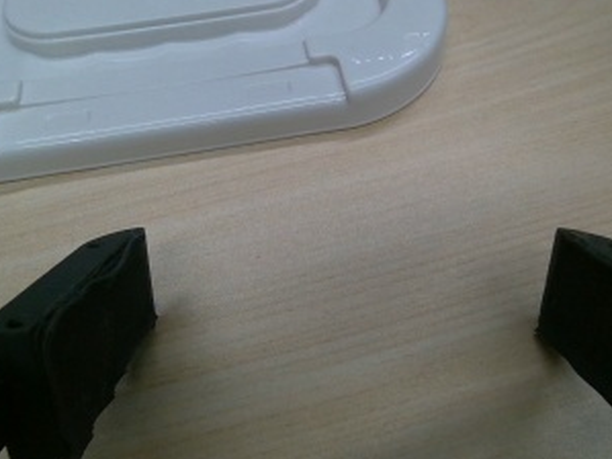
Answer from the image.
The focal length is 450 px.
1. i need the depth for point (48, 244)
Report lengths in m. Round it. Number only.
0.11
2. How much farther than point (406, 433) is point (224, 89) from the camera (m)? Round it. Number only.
0.03
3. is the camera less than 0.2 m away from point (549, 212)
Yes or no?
Yes
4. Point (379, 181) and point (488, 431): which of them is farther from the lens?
point (379, 181)
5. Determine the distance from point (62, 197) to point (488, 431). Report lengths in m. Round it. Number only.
0.12
